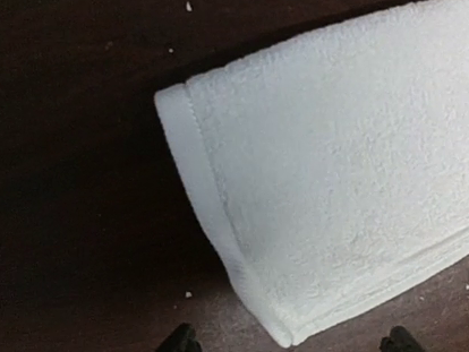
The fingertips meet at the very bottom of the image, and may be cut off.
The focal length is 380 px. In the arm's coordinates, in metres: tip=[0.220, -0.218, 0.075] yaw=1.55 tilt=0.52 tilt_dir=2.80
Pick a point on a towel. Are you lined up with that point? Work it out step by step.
Towel: pixel (364, 151)
Going straight down, the gripper lands at: (263, 281)
Gap right in the picture ≈ 0.044 m
Gap up in the picture ≈ 0.057 m
Picture right, in the arm's axes = (cos(yaw), sin(yaw)) = (cos(1.55), sin(1.55)) = (0.021, 1.000)
Picture up, in the arm's axes = (-sin(yaw), cos(yaw)) = (-1.000, 0.021)
Move = gap right × picture right + gap up × picture up = 0.044 × (0.021, 1.000) + 0.057 × (-1.000, 0.021) = (-0.056, 0.045) m
Goal = tip + move = (0.220, -0.218) + (-0.056, 0.045) = (0.164, -0.173) m
Distance to move = √((-0.056)² + 0.045²) = 0.072 m
Lined up (within 0.02 m)? 0.072 ≥ 0.02, so no
